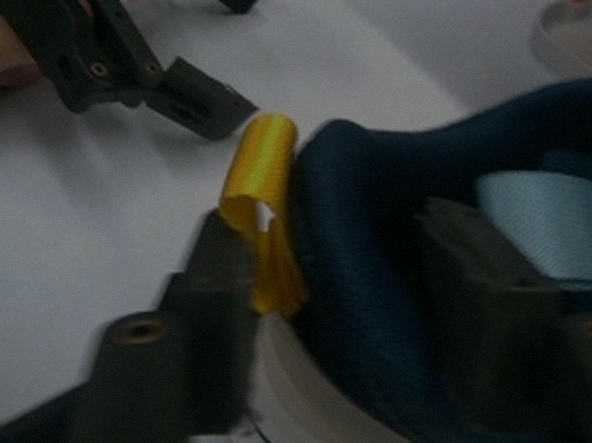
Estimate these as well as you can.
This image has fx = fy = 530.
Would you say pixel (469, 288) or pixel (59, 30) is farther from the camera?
pixel (59, 30)
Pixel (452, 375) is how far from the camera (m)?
0.084
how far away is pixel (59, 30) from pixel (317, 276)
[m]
0.144
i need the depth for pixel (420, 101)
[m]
0.237
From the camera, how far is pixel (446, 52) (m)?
0.255
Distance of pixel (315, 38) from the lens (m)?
0.268
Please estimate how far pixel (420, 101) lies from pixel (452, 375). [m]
0.175
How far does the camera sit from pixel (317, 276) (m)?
0.092
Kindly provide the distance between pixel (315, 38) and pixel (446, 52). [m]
0.066
